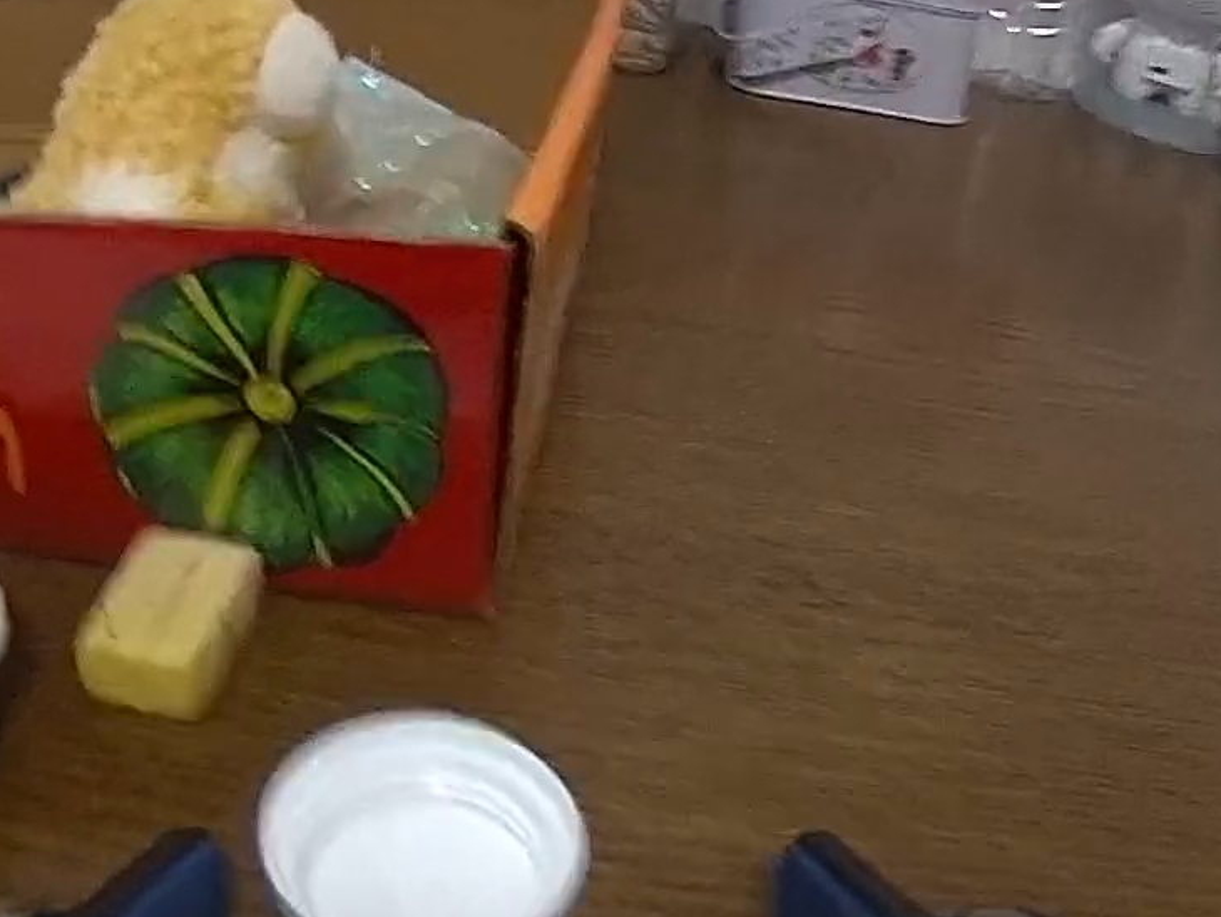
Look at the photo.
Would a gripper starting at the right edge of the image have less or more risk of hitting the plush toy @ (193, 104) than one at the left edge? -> less
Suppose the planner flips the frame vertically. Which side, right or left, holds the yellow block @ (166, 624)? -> left
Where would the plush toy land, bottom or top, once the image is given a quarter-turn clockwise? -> top
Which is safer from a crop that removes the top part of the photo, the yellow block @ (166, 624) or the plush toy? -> the yellow block
